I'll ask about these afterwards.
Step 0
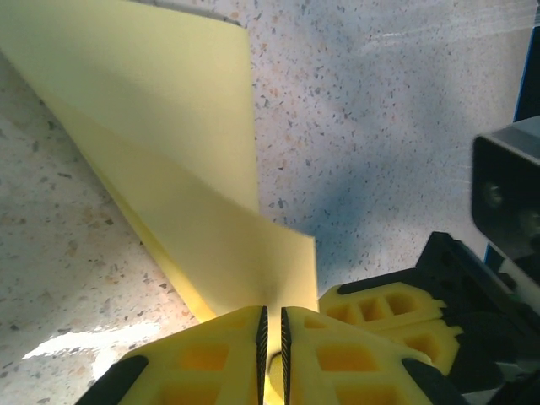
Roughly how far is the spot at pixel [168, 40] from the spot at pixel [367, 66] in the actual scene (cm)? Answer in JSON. {"answer_cm": 13.0}
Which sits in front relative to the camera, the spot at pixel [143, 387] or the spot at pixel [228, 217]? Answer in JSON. {"answer": "spot at pixel [143, 387]"}
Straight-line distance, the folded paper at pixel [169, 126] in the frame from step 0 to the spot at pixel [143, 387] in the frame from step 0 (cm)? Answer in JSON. {"answer_cm": 7.4}
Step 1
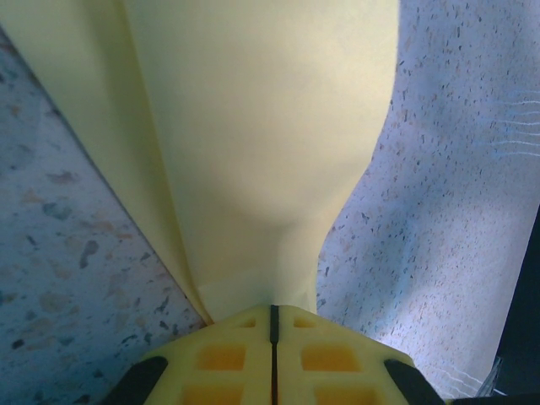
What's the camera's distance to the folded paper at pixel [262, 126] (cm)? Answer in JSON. {"answer_cm": 7.6}
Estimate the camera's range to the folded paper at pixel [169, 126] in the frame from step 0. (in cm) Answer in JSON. {"answer_cm": 10.3}
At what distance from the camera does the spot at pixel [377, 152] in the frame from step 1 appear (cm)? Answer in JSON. {"answer_cm": 11.9}
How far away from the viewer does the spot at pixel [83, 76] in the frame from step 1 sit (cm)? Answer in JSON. {"answer_cm": 5.1}
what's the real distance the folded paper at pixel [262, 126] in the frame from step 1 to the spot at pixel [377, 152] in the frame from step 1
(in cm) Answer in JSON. {"answer_cm": 5.9}
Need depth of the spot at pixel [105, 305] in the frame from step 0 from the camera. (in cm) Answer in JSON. {"answer_cm": 10.0}
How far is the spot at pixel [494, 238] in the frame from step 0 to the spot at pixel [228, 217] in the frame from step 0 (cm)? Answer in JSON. {"answer_cm": 10.0}
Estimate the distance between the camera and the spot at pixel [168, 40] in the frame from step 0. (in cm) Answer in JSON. {"answer_cm": 9.9}
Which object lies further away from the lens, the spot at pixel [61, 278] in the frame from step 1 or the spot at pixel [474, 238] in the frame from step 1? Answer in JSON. {"answer": "spot at pixel [474, 238] in the frame from step 1"}
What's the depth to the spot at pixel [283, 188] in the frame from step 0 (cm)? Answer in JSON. {"answer_cm": 15.2}
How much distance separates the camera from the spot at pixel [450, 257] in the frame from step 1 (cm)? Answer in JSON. {"answer_cm": 21.9}
